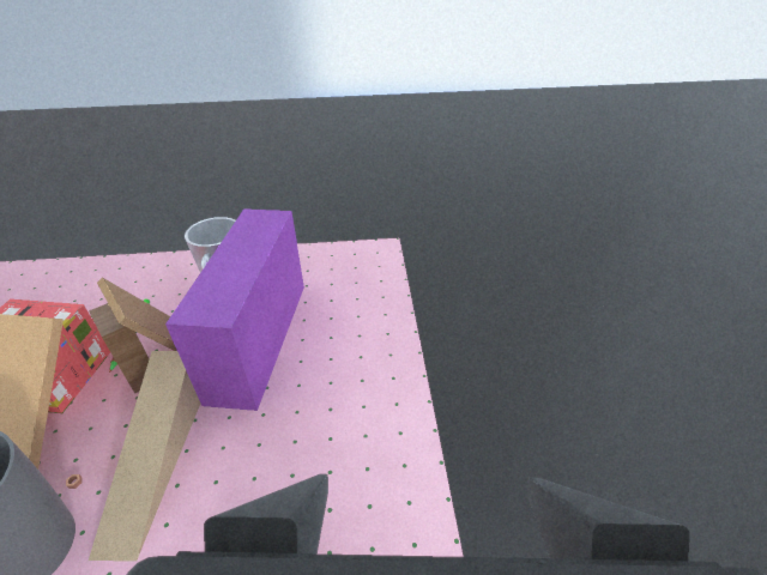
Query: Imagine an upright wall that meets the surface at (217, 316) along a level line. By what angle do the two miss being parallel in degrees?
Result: 90
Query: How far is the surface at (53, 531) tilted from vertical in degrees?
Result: 4
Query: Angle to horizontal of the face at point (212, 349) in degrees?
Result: 90
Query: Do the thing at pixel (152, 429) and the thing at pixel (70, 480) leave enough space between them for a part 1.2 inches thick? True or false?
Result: true
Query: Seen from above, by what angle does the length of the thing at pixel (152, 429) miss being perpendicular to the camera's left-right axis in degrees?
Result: 2
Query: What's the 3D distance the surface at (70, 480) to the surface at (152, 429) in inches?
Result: 4.0
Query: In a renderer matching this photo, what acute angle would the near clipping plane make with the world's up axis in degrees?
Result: 39
